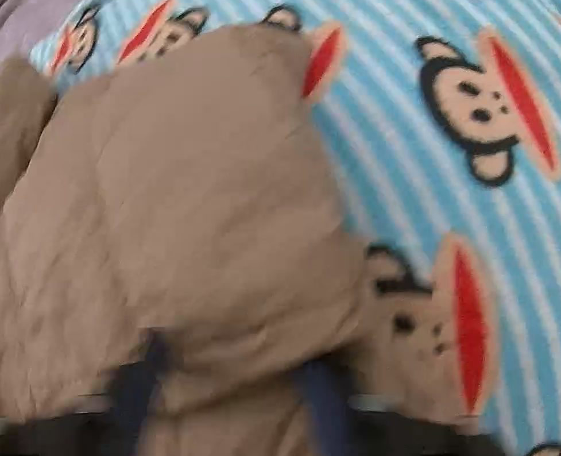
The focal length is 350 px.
pixel of the jacket: <170, 212>
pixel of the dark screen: Dark screen not visible.
